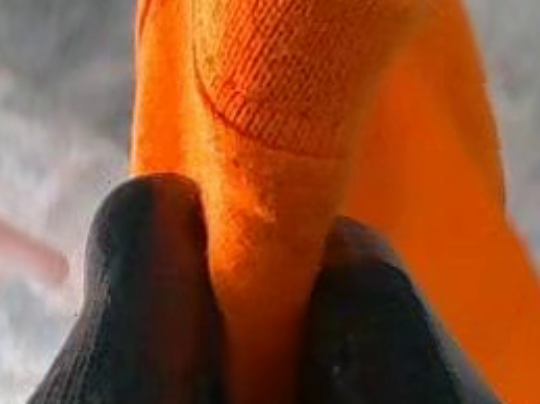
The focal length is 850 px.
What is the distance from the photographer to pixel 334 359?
6.5cm

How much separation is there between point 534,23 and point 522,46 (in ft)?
0.097

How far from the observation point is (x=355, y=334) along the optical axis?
0.217 feet

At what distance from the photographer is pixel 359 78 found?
62 millimetres

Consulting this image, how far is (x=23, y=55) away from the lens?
981mm

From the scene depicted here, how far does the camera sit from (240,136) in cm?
6.4

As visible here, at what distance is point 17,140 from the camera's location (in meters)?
0.930

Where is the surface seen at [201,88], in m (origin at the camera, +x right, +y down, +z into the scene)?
(-0.006, -0.009, 0.065)

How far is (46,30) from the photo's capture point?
991 millimetres

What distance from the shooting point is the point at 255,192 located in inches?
2.60

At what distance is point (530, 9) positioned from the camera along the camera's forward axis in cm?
88.8

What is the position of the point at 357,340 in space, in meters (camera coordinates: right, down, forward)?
(0.006, 0.011, 0.066)

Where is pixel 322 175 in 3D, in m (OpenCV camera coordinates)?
(0.004, -0.002, 0.066)
